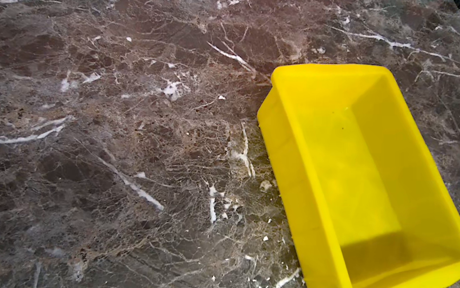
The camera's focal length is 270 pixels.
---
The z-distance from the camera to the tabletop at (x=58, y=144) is 28 cm.
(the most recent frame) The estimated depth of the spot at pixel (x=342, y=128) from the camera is 40 cm.
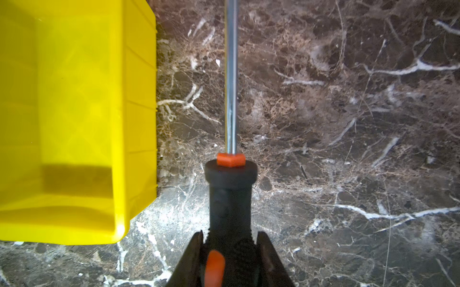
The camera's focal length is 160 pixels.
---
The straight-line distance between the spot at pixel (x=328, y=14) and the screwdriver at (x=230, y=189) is 23 cm.
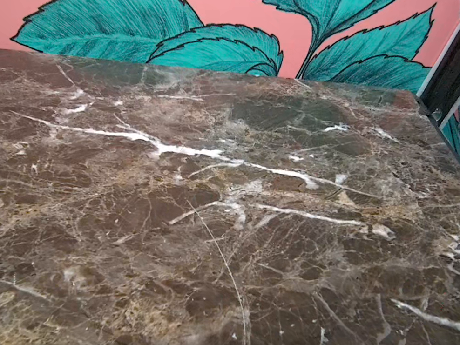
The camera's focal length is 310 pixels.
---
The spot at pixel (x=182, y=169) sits 26 cm from the camera.
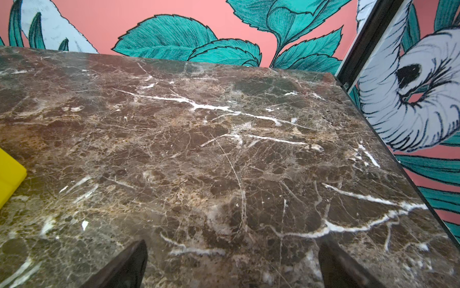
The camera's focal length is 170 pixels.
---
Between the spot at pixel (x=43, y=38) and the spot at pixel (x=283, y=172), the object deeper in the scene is the spot at pixel (x=43, y=38).
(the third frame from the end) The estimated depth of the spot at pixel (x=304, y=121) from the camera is 20 cm.
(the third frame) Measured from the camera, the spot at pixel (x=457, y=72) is 42 cm away.
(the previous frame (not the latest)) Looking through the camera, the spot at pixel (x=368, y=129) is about 34 cm away.
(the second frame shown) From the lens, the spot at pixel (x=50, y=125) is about 21 cm away.
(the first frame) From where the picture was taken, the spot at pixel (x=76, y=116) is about 30 cm away.
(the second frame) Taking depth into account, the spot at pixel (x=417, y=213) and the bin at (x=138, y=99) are 34 cm apart.
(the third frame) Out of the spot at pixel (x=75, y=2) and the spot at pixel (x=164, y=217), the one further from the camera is the spot at pixel (x=75, y=2).
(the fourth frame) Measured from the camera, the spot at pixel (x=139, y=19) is 37 cm away.
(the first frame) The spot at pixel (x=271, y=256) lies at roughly 29 cm from the camera.
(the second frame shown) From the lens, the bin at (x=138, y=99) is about 16 cm away.
